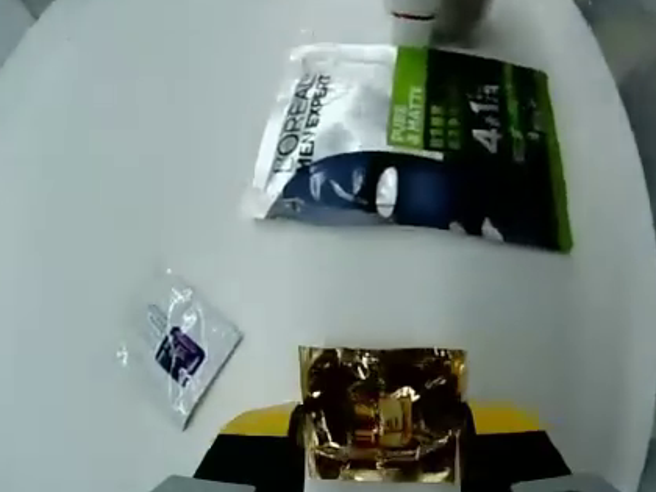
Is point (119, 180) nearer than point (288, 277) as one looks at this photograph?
No

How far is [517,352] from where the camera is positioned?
0.12 meters

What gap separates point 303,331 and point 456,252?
7.5 cm

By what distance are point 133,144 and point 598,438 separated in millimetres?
318

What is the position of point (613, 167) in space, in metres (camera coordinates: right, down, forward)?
(0.162, -0.049, 0.135)

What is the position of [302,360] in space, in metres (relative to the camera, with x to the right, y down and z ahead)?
(-0.010, 0.043, 0.121)

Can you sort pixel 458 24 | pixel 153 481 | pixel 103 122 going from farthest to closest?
pixel 103 122
pixel 458 24
pixel 153 481

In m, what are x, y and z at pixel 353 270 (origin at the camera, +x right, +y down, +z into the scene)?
(0.011, 0.011, 0.141)

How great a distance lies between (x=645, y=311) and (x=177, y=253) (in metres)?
0.25

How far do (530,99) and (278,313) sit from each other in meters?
0.18

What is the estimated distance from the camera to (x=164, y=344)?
0.14 metres

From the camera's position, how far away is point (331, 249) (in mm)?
145

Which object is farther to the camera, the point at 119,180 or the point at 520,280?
the point at 119,180

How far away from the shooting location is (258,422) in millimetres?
86

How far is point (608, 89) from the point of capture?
0.490 ft

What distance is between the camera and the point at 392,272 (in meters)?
0.14

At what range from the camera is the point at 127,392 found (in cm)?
14.1

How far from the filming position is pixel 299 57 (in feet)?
0.60

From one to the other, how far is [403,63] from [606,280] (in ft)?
0.53

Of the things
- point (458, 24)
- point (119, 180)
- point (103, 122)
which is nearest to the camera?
point (458, 24)

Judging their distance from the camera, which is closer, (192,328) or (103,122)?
(192,328)

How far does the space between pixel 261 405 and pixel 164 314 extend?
0.216ft

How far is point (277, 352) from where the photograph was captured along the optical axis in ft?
0.45
